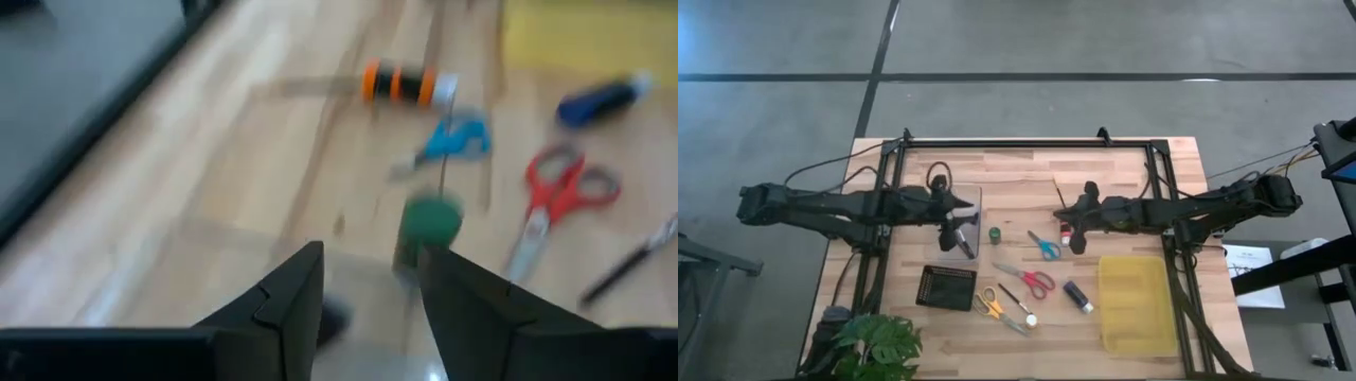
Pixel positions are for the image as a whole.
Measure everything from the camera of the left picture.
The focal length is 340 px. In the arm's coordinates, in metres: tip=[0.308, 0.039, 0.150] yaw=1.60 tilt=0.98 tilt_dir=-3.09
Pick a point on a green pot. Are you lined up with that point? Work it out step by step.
Green pot: pixel (429, 216)
Where the gripper would land if lowered vertically: (367, 358)
Gap right in the picture ≈ 0.037 m
Gap up in the picture ≈ 0.054 m
Picture right, in the arm's axes = (cos(yaw), sin(yaw)) = (cos(1.60), sin(1.60)) = (-0.029, 1.000)
Picture up, in the arm's axes = (-sin(yaw), cos(yaw)) = (-1.000, -0.029)
Move = gap right · picture right + gap up · picture up = 0.037 · (-0.029, 1.000) + 0.054 · (-1.000, -0.029) = (-0.055, 0.035) m
Target = tip + move = (0.308, 0.039) + (-0.055, 0.035) = (0.253, 0.074) m
Distance to move = √((-0.055)² + 0.035²) = 0.065 m
Lined up (within 0.02 m)? 0.065 ≥ 0.02, so no
